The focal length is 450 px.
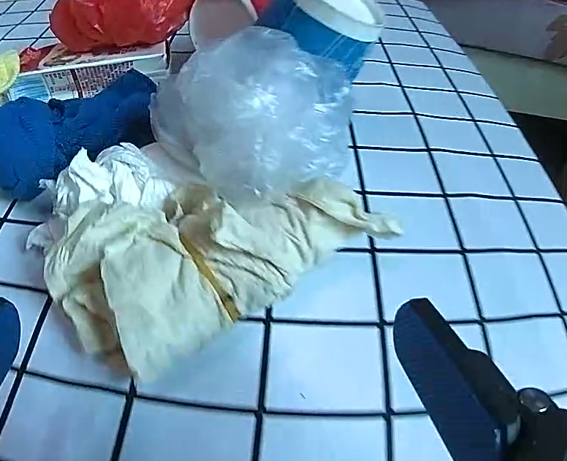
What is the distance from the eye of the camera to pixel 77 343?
0.519 feet

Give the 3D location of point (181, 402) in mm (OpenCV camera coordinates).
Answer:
(-33, 62, 147)

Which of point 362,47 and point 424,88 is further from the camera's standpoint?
point 424,88

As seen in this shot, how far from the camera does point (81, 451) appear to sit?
0.423 ft

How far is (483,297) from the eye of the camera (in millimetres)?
186

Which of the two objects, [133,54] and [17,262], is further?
[133,54]

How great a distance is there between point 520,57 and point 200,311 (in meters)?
0.639

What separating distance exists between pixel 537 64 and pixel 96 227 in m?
0.678

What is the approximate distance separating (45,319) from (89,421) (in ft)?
0.165

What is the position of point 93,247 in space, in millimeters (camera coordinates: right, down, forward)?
(-66, 7, 148)

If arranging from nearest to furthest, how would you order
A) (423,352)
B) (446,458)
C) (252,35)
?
(423,352) < (446,458) < (252,35)

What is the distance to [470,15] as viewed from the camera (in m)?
0.522

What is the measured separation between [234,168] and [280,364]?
0.242 feet

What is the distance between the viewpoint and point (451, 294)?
18.7cm

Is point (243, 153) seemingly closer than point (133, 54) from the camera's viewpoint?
Yes

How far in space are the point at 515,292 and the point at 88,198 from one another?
7.42 inches

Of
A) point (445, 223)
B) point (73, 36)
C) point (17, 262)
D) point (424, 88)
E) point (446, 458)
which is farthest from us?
point (424, 88)

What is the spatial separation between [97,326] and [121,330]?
0.065 feet

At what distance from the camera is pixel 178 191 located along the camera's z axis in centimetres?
16.9

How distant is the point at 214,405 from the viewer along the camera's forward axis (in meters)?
0.148

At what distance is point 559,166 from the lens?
82.7 cm

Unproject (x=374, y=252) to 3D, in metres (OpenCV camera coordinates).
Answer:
(0.041, 0.010, 0.201)

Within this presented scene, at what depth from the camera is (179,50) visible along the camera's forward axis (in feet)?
0.875
